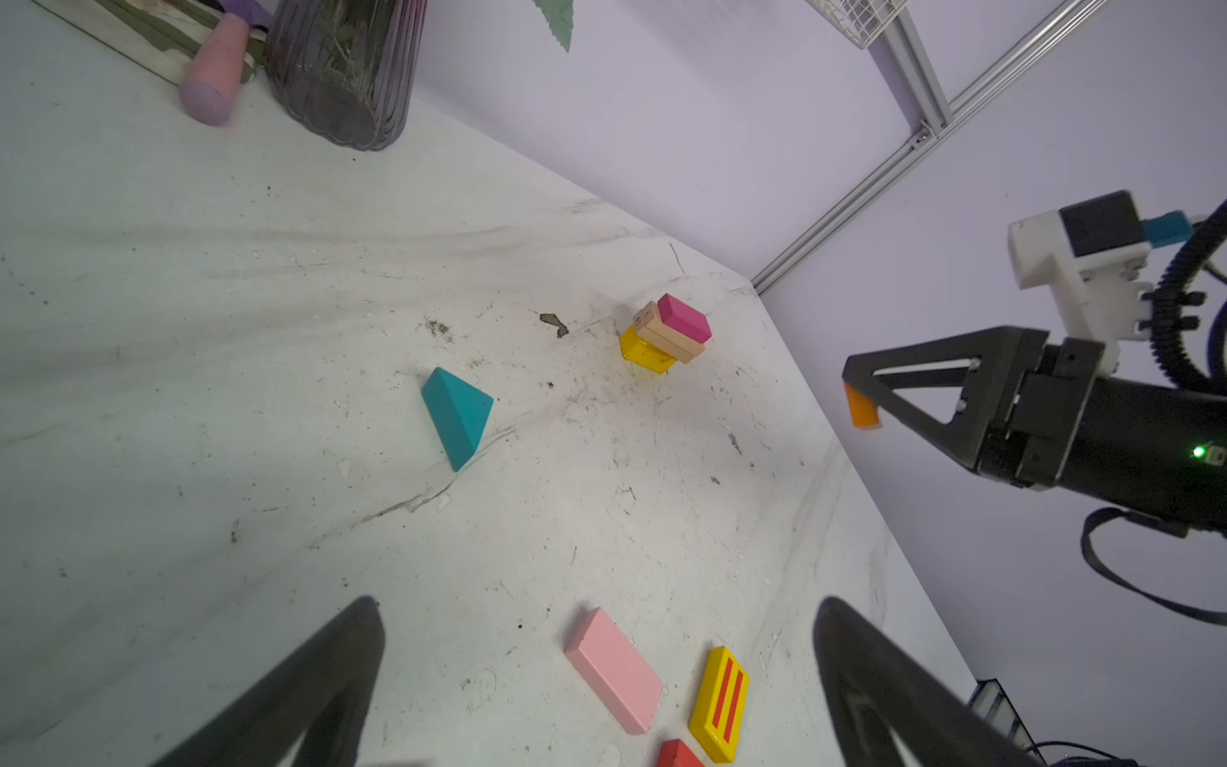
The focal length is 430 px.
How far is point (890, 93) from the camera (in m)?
0.685
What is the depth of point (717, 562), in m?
0.382
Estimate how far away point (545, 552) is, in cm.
28.3
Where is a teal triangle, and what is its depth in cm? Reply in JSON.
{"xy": [457, 403], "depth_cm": 26.6}
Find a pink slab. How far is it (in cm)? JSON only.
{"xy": [602, 653], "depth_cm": 25.4}
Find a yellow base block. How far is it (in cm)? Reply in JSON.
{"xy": [641, 353], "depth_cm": 45.9}
